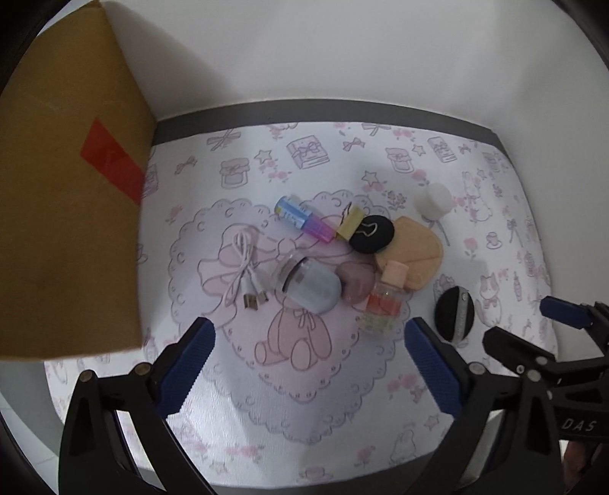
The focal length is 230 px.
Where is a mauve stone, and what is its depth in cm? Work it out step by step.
Location: (354, 280)
Opposite edges: (353, 262), (362, 301)
Size in pixels = √((362 − 353)² + (301 − 262)²) = 40 px
Actual size ≈ 3.5 cm
Distance from the camera = focal length × actual size / size in pixels = 230 × 3.5 / 40 = 20.1 cm
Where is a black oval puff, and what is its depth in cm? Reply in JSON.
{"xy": [371, 234], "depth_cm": 19.0}
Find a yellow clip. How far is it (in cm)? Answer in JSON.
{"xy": [350, 223], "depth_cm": 20.2}
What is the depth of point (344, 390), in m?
0.179
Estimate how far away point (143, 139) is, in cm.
20.3
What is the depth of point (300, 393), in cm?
17.6
